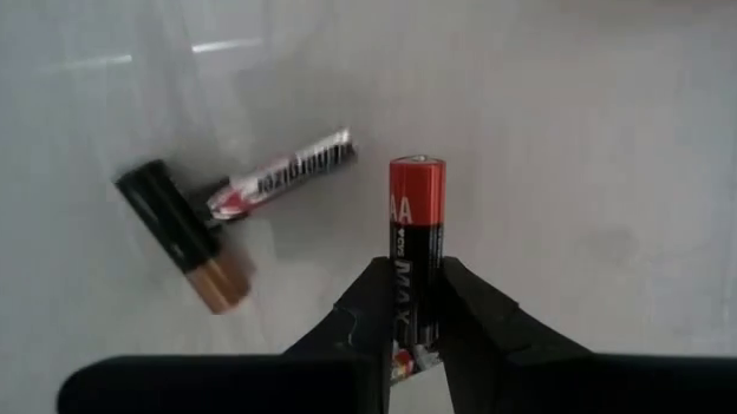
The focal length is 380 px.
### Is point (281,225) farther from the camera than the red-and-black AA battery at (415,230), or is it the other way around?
Point (281,225) is deeper.

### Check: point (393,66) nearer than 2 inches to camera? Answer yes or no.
No

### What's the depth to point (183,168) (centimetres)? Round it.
Roughly 12 centimetres from the viewpoint.

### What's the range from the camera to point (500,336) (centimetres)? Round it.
Somewhere near 6 centimetres.

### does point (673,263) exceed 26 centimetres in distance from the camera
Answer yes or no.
No

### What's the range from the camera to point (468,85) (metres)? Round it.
0.12 metres from the camera.

